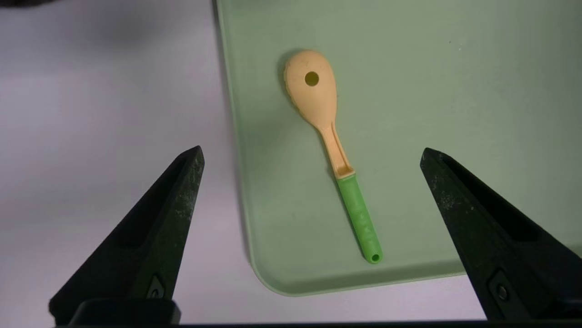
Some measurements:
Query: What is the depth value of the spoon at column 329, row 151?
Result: The spoon at column 329, row 151 has a depth from the camera of 8.8 inches.
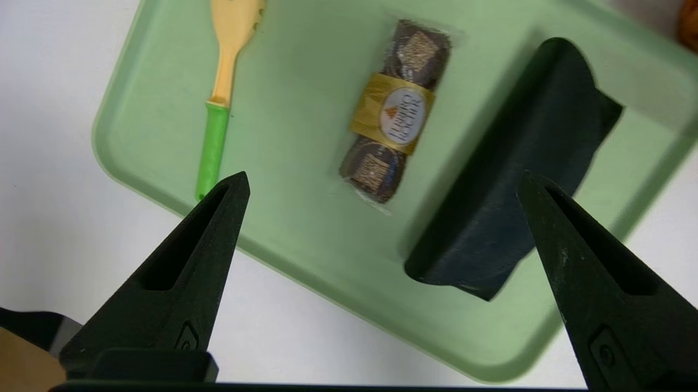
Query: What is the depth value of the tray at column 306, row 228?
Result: The tray at column 306, row 228 has a depth from the camera of 10.8 inches.
